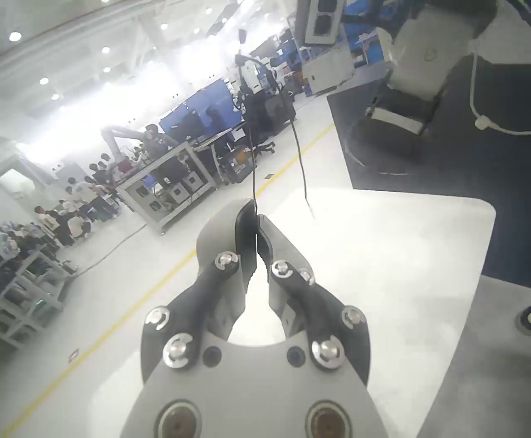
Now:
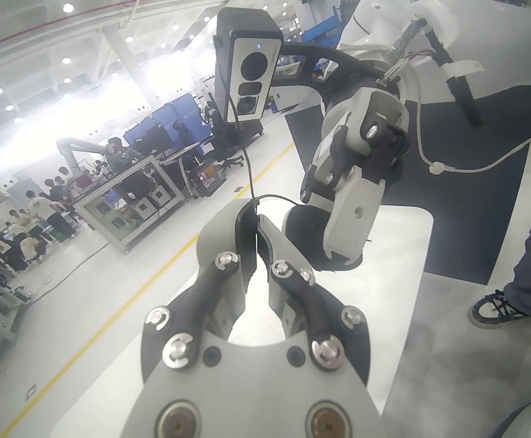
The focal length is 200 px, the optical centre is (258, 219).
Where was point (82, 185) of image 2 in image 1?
[124, 169]
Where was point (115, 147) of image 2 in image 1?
[152, 133]
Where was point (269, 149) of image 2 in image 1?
[302, 135]
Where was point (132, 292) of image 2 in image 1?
[166, 271]
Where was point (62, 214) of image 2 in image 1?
[104, 197]
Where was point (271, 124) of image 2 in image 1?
[305, 108]
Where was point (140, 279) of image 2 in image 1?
[174, 259]
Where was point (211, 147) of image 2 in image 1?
[243, 134]
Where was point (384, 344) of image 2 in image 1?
[434, 341]
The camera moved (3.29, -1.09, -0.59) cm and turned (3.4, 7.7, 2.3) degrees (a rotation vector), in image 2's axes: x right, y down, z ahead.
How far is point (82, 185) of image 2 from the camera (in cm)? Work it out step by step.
Same point in image 1: (124, 169)
Lens distortion: too large to triangulate
Estimated depth: about 277.3 cm
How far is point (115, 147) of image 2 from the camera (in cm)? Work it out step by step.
Same point in image 1: (152, 133)
Lens distortion: too large to triangulate
Estimated depth: about 294.9 cm
